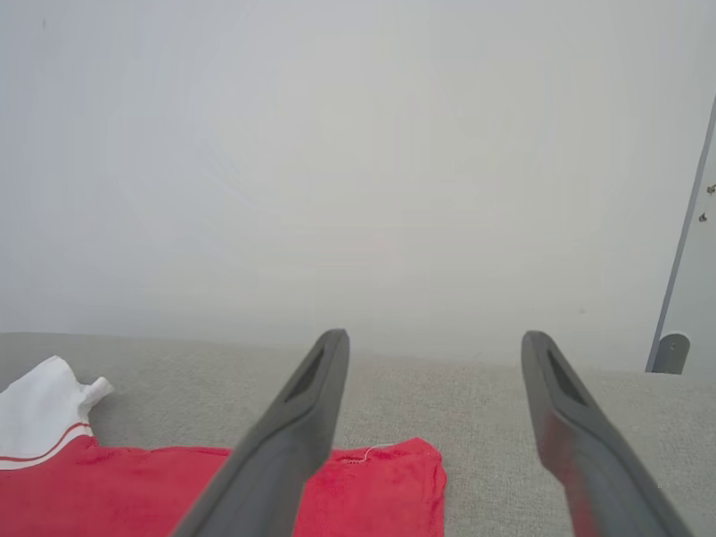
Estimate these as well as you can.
Say whether the spot at pixel x=589, y=101 is located less than 74 centimeters from the camera that shot this. (Y/N)

Y.

The spot at pixel x=8, y=82 — depth? Reply in plain English.

That's 61.3 centimeters.

How far back from the lens is the spot at pixel x=612, y=495? Reply in plain English.

Roughly 6.0 centimeters.

How far is the spot at pixel x=649, y=391 from where the picture was taken? Reply in plain English.

Depth: 36.2 centimeters.

Is it more than 30 centimeters from the camera to the spot at pixel x=116, y=128? (Y/N)

Y.

